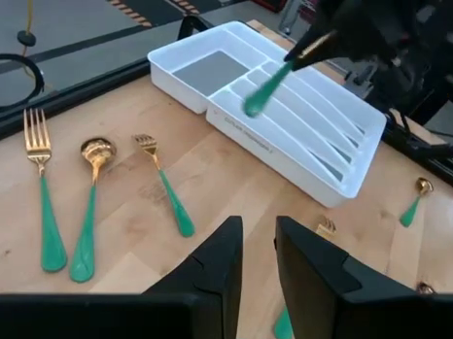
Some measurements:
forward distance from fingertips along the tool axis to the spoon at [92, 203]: 227 mm
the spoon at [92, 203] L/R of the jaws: left
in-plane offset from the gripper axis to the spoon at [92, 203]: 168 mm left and 93 mm down
